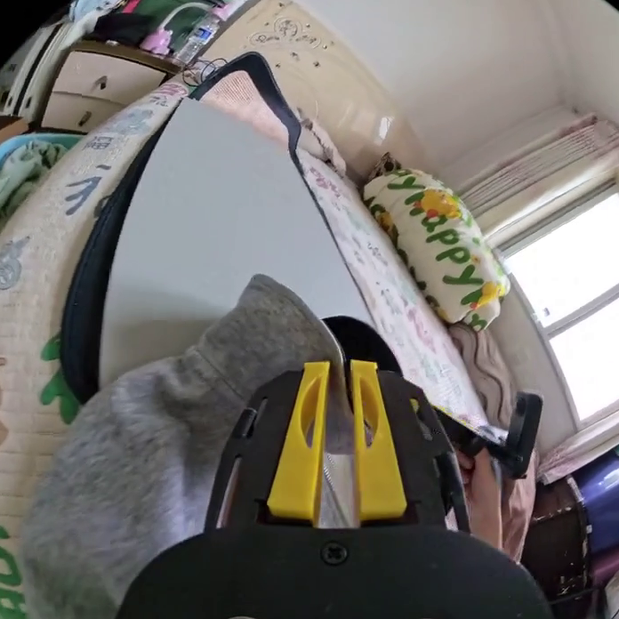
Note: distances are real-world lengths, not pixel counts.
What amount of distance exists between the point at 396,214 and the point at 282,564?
4.860ft

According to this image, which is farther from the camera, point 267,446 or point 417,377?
point 417,377

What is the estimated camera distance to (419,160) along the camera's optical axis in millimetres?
1716

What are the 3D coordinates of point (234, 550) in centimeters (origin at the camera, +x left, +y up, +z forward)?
(1.9, -5.2, 3.8)

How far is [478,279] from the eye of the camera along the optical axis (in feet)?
3.511

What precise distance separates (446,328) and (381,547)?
1462 millimetres

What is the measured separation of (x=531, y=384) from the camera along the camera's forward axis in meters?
1.138

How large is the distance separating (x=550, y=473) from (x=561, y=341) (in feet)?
3.074

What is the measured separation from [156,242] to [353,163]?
1736mm

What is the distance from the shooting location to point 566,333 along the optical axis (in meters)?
1.158

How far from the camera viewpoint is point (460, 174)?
1701 mm

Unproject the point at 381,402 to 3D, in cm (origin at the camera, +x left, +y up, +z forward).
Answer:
(-2.8, -3.5, 8.9)

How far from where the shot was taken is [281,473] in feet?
0.209

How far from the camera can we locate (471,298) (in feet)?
3.539

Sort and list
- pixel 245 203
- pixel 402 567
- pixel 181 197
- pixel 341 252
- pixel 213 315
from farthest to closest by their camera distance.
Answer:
pixel 341 252
pixel 245 203
pixel 181 197
pixel 213 315
pixel 402 567

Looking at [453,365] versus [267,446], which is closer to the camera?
[267,446]

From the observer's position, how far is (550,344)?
44.96 inches

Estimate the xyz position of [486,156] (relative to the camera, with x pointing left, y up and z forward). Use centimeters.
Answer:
(-138.3, 136.9, 156.9)

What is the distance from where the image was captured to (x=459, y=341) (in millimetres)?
1222

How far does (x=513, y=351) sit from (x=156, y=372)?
182.6 centimetres

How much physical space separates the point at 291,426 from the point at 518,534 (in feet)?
2.458

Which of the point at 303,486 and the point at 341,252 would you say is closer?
the point at 303,486

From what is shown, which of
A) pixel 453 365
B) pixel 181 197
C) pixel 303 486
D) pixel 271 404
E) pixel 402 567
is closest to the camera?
pixel 402 567
